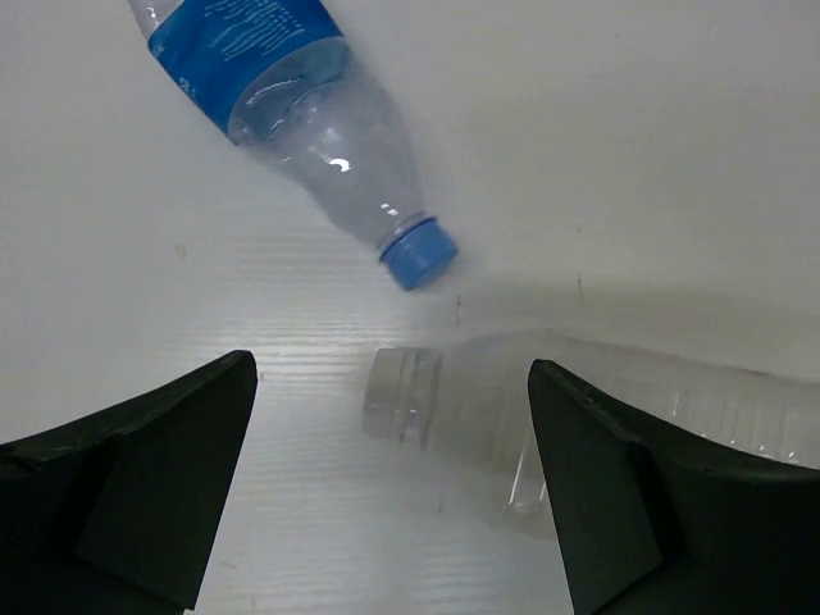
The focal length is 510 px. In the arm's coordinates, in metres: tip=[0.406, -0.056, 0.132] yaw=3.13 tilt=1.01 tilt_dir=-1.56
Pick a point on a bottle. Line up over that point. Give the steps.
Bottle: at (272, 54)
Spot straight below the gripper: (406, 371)
Offset right in the image ≈ -0.060 m
Offset up in the image ≈ 0.142 m
Image right, in the arm's axes = (cos(yaw), sin(yaw)) = (cos(3.13), sin(3.13)) = (-1.000, 0.012)
Image up, in the arm's axes = (-sin(yaw), cos(yaw)) = (-0.012, -1.000)
Move = offset right × image right + offset up × image up = -0.060 × (-1.000, 0.012) + 0.142 × (-0.012, -1.000) = (0.058, -0.143) m
Goal = tip + move = (0.406, -0.056) + (0.058, -0.143) = (0.464, -0.199) m
Length of the move = √(0.058² + (-0.143)²) = 0.154 m
Lined up before moving (within 0.02 m)? 0.154 ≥ 0.02, so no
